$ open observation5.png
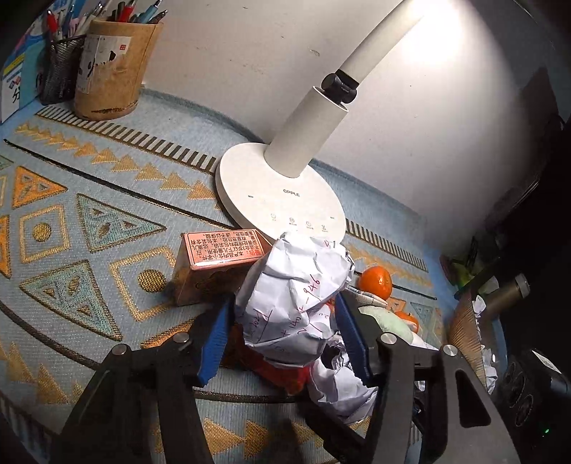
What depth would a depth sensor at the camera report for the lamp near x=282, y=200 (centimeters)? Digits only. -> 21.8
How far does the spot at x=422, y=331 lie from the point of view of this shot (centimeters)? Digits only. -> 25.2
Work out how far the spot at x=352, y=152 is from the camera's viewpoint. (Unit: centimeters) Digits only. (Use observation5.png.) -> 31.1
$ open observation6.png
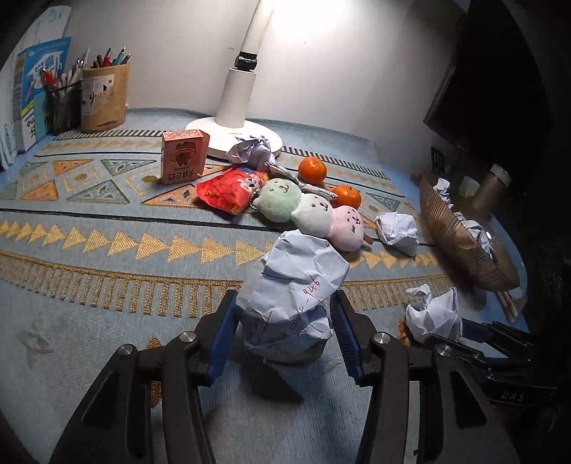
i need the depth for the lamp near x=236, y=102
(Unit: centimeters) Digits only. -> 30.5
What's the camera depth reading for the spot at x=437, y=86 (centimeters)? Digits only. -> 37.0
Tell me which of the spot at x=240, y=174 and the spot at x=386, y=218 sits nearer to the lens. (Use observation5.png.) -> spot at x=240, y=174
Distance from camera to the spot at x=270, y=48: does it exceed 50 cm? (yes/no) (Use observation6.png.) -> no
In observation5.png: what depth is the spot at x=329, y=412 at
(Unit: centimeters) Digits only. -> 10.4
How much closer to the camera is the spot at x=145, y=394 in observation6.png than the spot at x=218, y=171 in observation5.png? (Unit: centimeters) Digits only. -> 14.2
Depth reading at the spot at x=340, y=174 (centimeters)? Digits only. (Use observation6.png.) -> 36.5
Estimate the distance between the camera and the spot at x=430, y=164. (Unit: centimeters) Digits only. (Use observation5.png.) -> 31.5
